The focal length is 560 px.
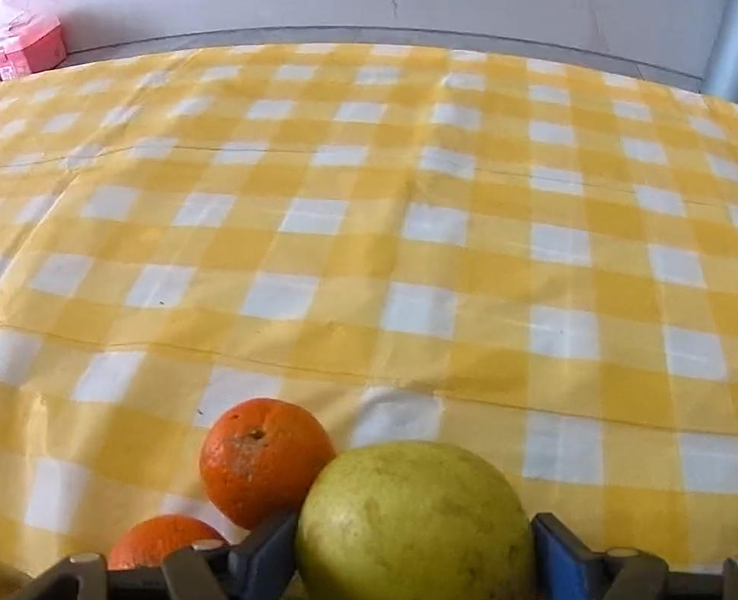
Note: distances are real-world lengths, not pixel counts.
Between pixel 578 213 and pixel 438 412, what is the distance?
0.144m

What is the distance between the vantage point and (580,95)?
1.233 ft

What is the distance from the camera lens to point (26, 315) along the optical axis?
250 mm

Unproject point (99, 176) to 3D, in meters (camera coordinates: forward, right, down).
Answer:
(0.330, -0.172, -0.084)

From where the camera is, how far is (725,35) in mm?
1126

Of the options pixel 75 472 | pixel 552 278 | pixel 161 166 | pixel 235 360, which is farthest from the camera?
pixel 161 166

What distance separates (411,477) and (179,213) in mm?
228

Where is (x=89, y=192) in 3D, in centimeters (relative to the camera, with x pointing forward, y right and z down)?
(31.6, -17.2, -7.1)

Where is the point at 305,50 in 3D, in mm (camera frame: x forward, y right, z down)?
(436, -54, -207)

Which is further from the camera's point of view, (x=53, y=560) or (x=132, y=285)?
(x=132, y=285)

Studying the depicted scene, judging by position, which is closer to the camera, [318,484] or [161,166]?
[318,484]

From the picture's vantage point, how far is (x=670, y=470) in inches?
7.17

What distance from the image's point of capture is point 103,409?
211 mm

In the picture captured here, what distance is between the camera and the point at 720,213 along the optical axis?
0.938 feet

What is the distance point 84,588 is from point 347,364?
0.156 m

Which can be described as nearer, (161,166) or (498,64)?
(161,166)

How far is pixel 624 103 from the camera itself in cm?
37.1

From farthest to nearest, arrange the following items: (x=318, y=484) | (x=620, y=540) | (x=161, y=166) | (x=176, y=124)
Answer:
(x=176, y=124), (x=161, y=166), (x=620, y=540), (x=318, y=484)

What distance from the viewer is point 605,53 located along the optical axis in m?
1.394

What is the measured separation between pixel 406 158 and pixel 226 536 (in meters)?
0.223

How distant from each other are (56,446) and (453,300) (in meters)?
0.178

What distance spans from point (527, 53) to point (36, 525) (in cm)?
152.8

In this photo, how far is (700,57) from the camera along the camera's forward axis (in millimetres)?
1292
